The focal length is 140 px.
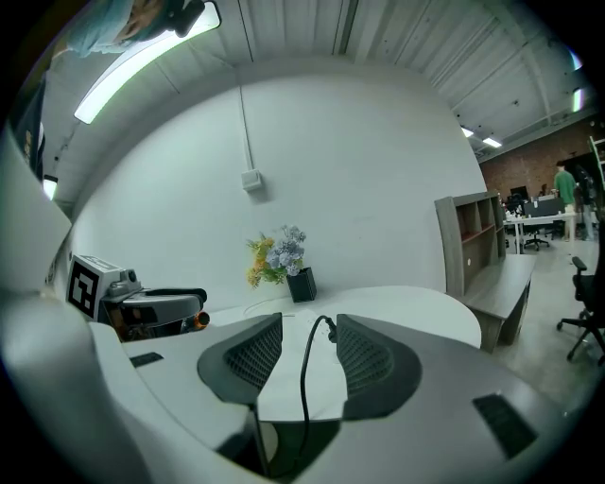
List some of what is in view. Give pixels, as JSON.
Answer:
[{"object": "cord", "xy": [302, 378]}]

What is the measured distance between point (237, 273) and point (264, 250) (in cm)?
27.4

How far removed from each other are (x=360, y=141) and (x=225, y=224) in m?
0.873

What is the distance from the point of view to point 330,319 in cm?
25.5

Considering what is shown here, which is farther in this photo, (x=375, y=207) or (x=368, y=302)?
(x=375, y=207)

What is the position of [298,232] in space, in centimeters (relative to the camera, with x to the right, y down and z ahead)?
(-2.5, -3.5, 49.4)

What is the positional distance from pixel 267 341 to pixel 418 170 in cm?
111.2

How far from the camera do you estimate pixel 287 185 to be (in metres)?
0.673

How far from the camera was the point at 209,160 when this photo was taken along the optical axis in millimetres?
653

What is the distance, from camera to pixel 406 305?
0.338m

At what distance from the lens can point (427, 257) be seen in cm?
71.7

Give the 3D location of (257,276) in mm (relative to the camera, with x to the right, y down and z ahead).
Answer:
(-164, 118, 468)

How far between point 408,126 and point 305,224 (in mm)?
1054

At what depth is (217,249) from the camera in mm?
655

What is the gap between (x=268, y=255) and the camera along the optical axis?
0.484 m

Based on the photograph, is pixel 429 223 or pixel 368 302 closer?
pixel 368 302

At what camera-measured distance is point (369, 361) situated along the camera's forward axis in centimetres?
6.2
